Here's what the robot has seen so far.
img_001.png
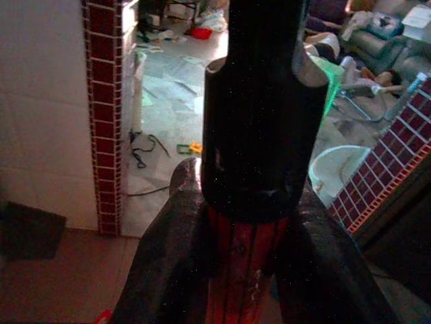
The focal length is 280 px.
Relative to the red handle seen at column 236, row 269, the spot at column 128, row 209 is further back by 955 mm.
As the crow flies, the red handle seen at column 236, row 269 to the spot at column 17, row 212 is 990 mm.
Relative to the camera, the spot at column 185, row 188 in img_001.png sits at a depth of 70 mm.
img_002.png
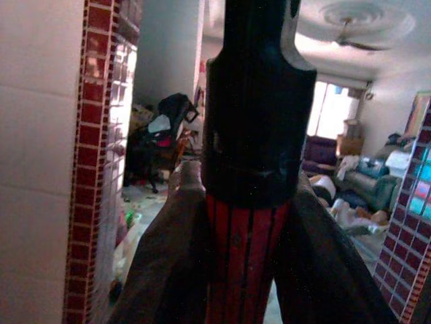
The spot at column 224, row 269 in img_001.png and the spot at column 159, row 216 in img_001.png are 22 mm apart.
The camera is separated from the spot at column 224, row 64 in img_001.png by 64 mm.
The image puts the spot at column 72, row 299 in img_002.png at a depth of 697 mm.
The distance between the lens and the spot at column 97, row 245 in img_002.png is 675 mm.
